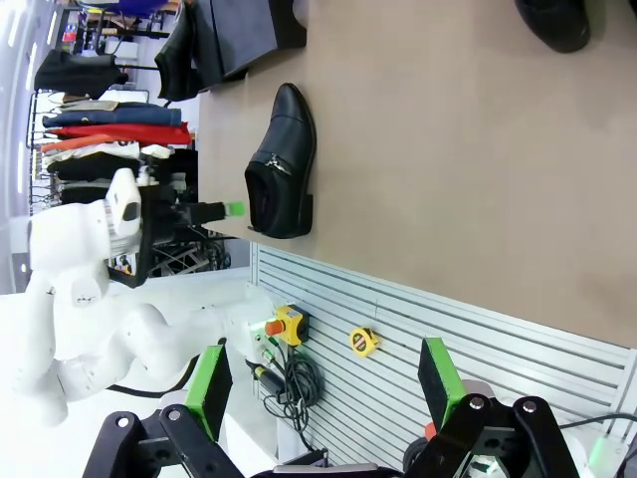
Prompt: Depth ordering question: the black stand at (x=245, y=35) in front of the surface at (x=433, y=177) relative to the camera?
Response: no

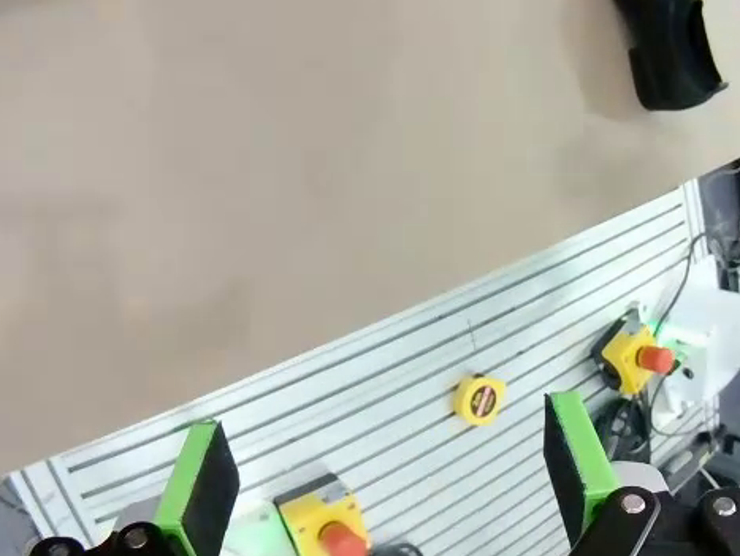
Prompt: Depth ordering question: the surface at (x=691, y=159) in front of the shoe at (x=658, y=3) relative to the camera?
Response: no

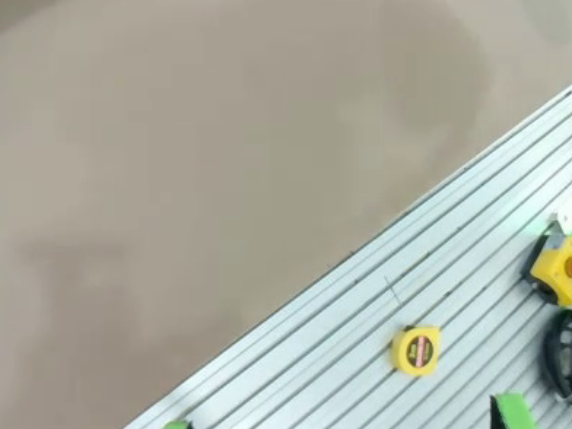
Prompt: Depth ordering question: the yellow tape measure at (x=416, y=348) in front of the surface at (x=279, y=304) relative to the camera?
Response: no

